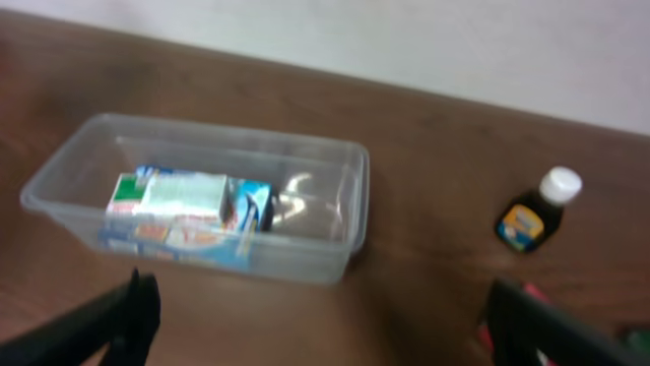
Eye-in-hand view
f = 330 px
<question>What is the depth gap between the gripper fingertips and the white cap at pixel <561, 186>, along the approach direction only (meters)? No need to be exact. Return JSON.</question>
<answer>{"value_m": 0.21}</answer>
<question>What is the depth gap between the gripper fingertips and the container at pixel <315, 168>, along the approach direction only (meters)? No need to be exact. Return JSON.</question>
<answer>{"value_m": 0.29}</answer>
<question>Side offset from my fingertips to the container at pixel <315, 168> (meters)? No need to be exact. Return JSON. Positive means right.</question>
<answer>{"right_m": -0.01}</answer>
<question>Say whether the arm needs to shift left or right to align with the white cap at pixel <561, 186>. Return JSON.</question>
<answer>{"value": "right"}</answer>
